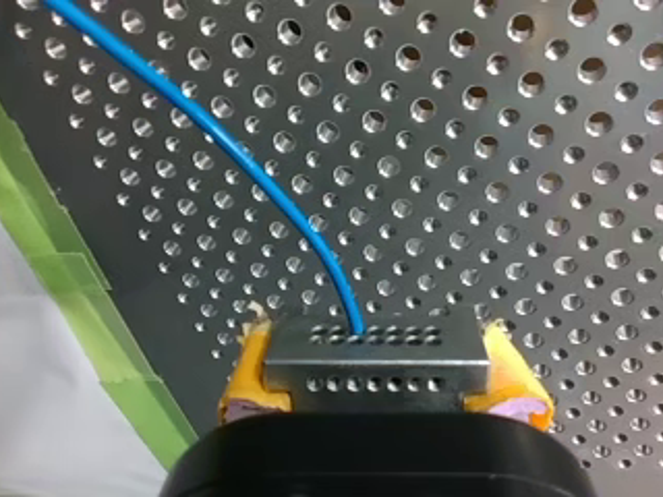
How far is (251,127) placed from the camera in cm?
26.3

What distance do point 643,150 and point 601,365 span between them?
10.9 cm

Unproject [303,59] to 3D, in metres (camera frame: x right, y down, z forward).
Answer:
(-0.010, -0.071, 0.238)

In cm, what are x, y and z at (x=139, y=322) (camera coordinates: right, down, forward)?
(-10.6, 4.1, 35.1)

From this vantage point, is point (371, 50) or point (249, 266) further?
point (249, 266)

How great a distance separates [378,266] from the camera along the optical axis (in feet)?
0.94

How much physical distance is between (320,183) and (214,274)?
8.3 centimetres

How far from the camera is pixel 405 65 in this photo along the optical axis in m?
0.23

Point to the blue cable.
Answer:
[239,152]

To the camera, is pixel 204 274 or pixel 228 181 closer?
pixel 228 181

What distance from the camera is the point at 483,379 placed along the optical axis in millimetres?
111

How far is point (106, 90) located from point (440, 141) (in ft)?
0.46

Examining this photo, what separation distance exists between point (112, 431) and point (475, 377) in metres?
0.37

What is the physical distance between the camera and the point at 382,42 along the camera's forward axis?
0.743 feet

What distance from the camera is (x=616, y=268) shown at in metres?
0.25

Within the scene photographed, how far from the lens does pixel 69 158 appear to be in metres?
0.30

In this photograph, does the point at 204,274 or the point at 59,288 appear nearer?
the point at 204,274

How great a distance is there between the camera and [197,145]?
0.27 m

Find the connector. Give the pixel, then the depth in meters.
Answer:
(378, 359), 0.112 meters
